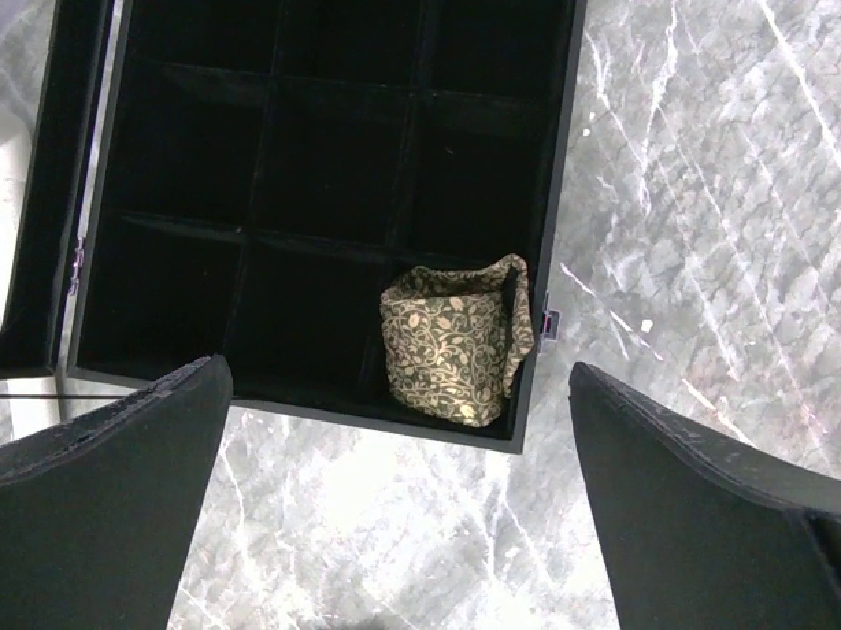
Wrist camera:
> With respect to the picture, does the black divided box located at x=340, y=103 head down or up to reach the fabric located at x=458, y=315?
Down
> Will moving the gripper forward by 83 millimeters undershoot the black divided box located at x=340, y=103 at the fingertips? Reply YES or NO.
YES
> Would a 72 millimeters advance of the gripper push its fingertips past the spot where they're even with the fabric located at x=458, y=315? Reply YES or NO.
NO
